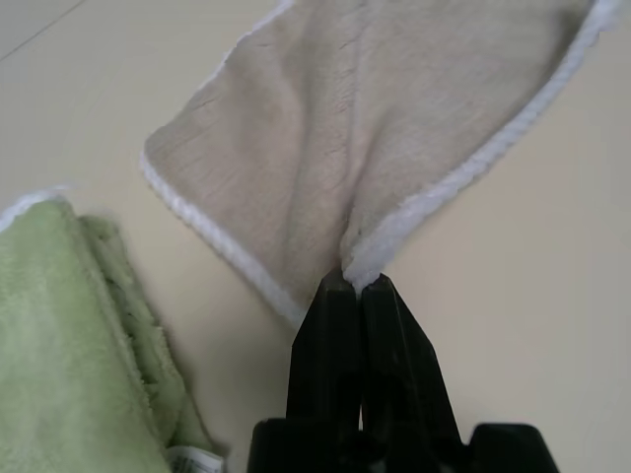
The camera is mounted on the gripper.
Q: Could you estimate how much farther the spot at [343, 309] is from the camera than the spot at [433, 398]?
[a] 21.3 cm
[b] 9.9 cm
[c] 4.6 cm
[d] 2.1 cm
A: [d] 2.1 cm
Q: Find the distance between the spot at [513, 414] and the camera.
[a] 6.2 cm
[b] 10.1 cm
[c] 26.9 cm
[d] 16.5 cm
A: [d] 16.5 cm
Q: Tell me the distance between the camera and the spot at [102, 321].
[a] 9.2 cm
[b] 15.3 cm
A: [b] 15.3 cm
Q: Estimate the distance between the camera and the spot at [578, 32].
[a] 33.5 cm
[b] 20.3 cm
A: [b] 20.3 cm
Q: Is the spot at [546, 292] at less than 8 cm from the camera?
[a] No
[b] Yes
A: [a] No
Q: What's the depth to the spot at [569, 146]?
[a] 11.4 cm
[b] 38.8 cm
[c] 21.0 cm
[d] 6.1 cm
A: [c] 21.0 cm
